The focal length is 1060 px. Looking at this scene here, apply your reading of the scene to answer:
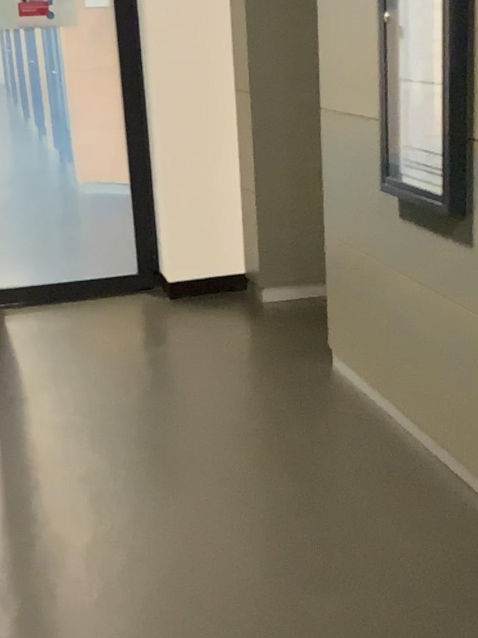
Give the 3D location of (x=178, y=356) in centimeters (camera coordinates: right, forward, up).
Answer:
(-27, 470, -17)

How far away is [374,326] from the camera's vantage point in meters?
3.93

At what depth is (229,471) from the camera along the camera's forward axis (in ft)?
11.6

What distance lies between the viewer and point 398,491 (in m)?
3.31

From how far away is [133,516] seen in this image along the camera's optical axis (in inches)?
128

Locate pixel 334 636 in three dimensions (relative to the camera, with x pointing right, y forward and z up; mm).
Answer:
(229, 2553, -765)

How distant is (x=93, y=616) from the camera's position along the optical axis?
2.71m

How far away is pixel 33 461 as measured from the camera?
3685mm

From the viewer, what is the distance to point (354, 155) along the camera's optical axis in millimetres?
3925

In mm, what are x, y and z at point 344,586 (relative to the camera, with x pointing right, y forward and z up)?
(276, 2776, -702)

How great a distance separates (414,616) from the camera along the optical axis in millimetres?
2614

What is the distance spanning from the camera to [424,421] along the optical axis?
3583mm
